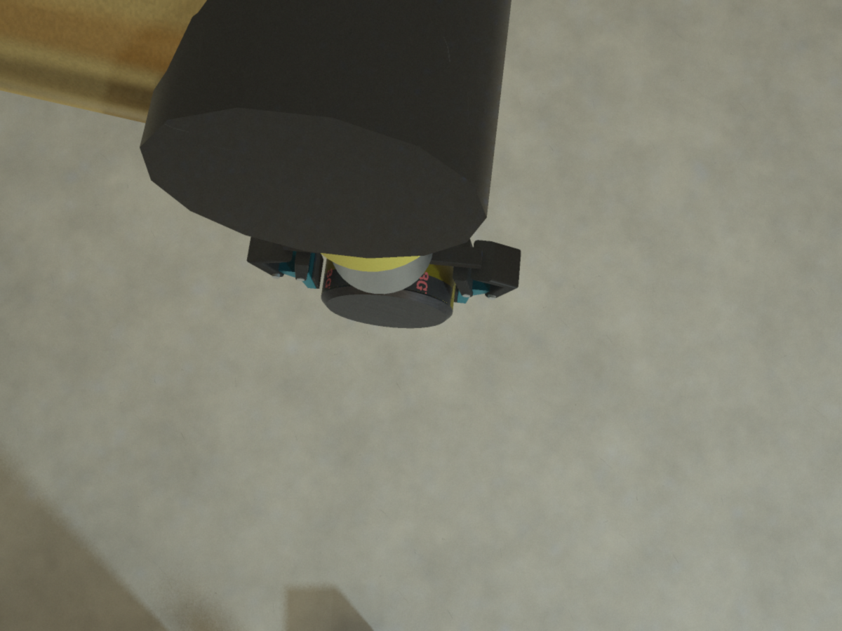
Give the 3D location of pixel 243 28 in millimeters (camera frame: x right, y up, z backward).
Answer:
(-43, 70, -186)

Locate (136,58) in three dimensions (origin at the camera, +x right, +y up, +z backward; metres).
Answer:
(-0.076, 0.068, -0.202)

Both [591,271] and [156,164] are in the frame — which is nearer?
[156,164]

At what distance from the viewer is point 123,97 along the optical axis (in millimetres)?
215

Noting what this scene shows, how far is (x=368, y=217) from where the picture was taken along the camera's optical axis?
0.770 ft

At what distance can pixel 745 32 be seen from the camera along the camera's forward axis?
0.868 metres

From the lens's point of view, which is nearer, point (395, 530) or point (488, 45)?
point (488, 45)

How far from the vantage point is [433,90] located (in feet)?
0.628

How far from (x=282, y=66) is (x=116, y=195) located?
2.335 feet

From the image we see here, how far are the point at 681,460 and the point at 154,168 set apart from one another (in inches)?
25.51

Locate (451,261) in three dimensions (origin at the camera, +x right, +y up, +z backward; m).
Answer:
(0.017, 0.030, -0.418)

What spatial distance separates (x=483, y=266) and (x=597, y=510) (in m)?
0.400

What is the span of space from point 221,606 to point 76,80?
61.4 cm

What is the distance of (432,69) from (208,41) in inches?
2.23

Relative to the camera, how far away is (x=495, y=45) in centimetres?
22.1

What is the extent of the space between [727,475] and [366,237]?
0.609 meters

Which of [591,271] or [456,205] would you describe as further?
[591,271]

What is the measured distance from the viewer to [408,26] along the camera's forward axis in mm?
191

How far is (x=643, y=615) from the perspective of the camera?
2.322 ft

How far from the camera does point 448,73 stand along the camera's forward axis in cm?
19.7

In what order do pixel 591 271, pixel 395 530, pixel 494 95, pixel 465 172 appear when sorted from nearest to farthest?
pixel 465 172, pixel 494 95, pixel 395 530, pixel 591 271

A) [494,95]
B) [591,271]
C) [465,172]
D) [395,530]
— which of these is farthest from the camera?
[591,271]

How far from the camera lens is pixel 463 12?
0.204 m
